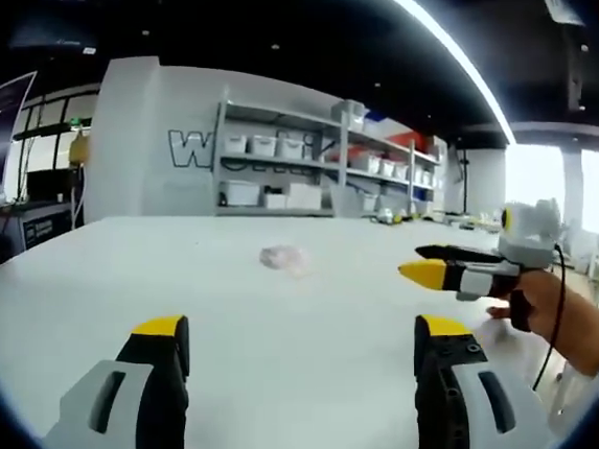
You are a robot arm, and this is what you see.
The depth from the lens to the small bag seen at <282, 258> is 1.4 feet.
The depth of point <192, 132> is 8.1 feet.
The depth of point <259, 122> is 9.3 feet.
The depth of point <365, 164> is 10.9 feet.
